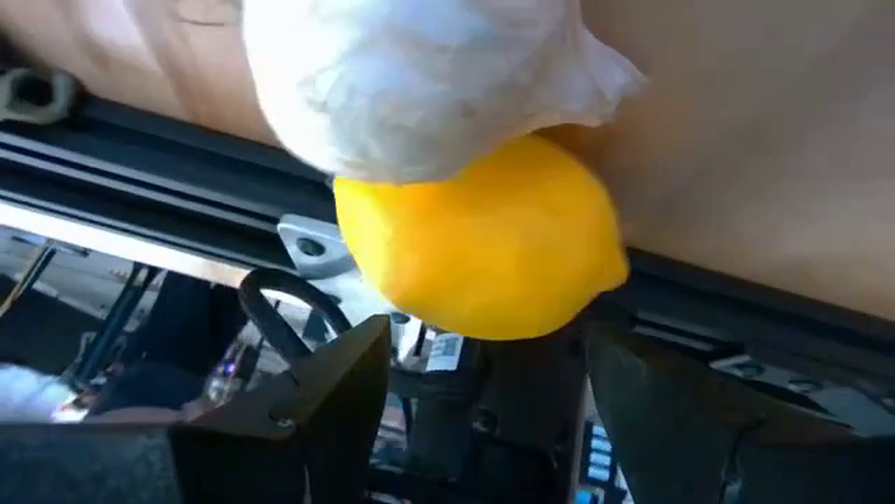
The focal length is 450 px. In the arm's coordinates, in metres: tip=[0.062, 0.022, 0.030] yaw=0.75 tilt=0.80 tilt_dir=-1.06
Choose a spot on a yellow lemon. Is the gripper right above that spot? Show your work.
Yellow lemon: at (485, 247)
Spot straight below the gripper: (526, 180)
Error right in the picture: about -0.005 m
Error up in the picture: about 0.031 m (measured parallel to the ground, though from here the point appears below the landing spot)
Picture right, in the arm's axes = (cos(yaw), sin(yaw)) = (cos(0.75), sin(0.75)) = (0.732, 0.682)
Picture up, in the arm's axes = (-sin(yaw), cos(yaw)) = (-0.682, 0.732)
Move = error right * picture right + error up * picture up = -0.005 * (0.732, 0.682) + 0.031 * (-0.682, 0.732) = (-0.025, 0.019) m
New position = tip + move = (0.062, 0.022) + (-0.025, 0.019) = (0.037, 0.041) m
Distance to move = sqrt((-0.025)^2 + 0.019^2) = 0.031 m
Lined up (within 0.02 m)? 0.031 >= 0.02, so no
